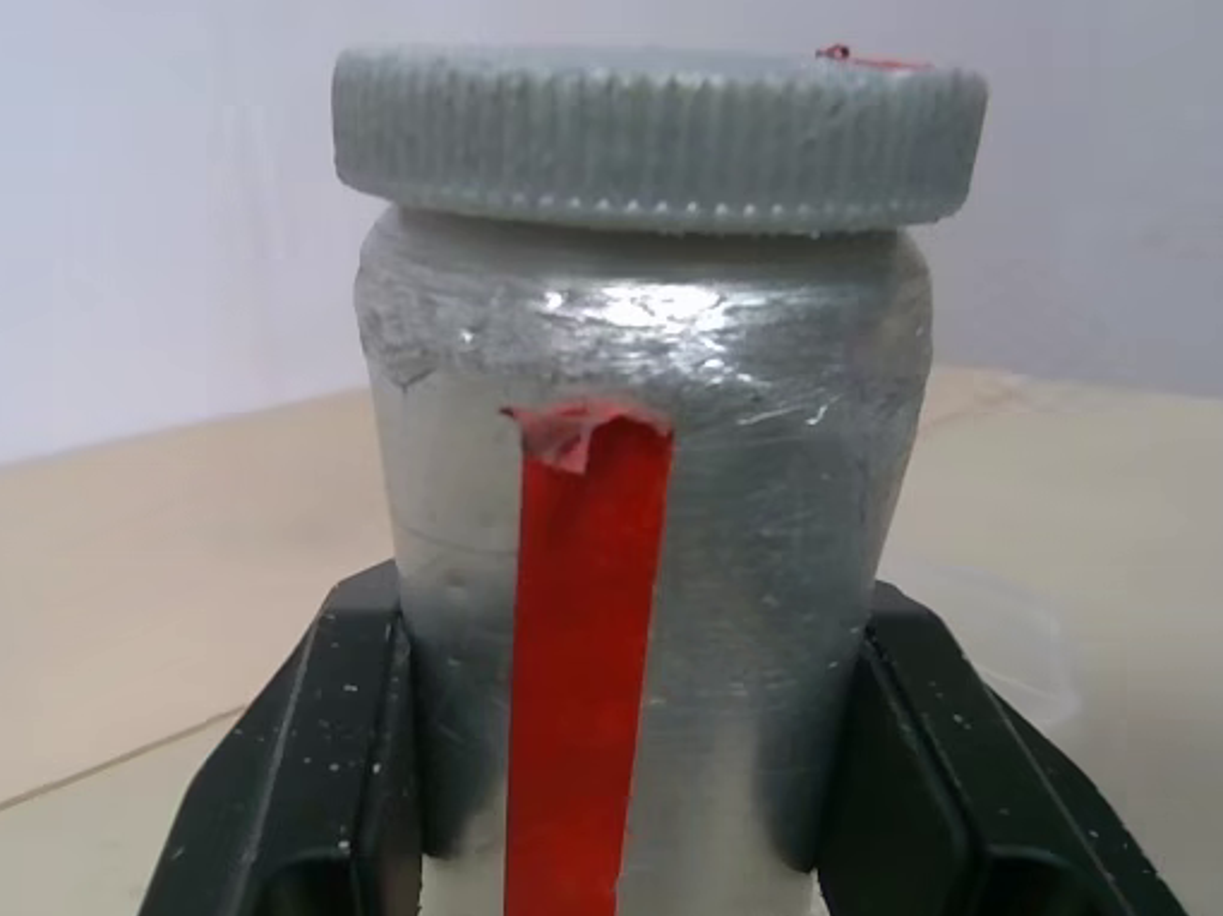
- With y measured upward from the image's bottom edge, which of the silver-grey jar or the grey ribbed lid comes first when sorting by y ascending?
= the silver-grey jar
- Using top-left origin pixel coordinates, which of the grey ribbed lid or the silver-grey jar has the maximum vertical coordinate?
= the silver-grey jar
